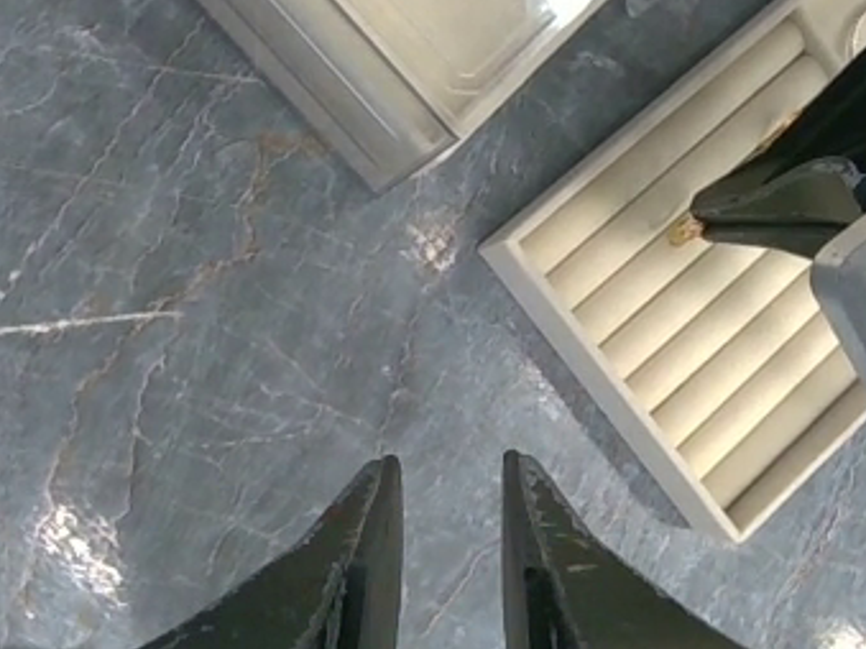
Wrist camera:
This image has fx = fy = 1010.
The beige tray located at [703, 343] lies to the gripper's right.
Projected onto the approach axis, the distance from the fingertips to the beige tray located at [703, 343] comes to 14.6 cm.
